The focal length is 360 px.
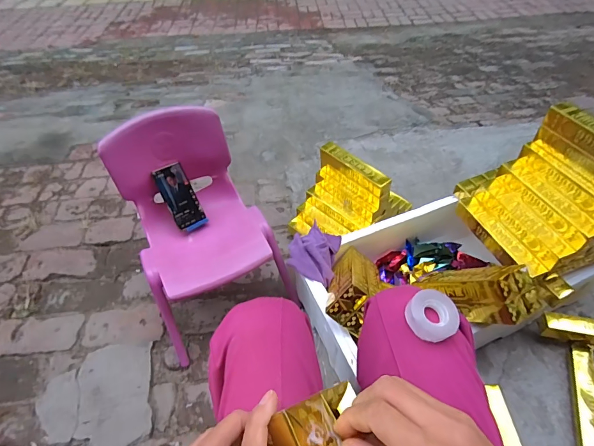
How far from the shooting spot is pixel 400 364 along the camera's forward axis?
1.404 feet

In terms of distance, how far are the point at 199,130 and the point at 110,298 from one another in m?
0.586

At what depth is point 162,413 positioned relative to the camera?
852 mm

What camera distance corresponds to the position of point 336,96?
1.737m

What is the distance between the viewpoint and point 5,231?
119.5 centimetres

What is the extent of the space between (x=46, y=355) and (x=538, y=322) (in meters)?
1.242

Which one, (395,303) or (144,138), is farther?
(144,138)

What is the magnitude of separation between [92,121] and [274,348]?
160.0 centimetres

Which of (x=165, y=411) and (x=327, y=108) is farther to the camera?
(x=327, y=108)

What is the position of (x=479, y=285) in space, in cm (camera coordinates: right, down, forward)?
(33.8, 11.7, 66.6)

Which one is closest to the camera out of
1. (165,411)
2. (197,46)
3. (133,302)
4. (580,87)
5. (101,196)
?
(165,411)

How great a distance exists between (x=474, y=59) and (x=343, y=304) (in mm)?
1875

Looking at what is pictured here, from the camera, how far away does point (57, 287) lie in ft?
3.532

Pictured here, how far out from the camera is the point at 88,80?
208.5 cm

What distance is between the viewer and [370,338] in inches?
19.10

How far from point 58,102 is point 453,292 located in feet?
6.513

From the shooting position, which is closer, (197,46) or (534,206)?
(534,206)

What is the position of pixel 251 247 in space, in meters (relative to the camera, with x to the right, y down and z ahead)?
(-0.107, 0.058, 0.843)

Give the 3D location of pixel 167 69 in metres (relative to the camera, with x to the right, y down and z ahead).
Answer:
(-0.789, -0.934, 2.193)

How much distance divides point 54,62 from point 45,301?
1.913 m

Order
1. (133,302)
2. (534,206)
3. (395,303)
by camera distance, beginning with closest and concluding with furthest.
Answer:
(395,303) → (534,206) → (133,302)

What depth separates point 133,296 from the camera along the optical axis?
1.052 m

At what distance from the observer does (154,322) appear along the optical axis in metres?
0.983
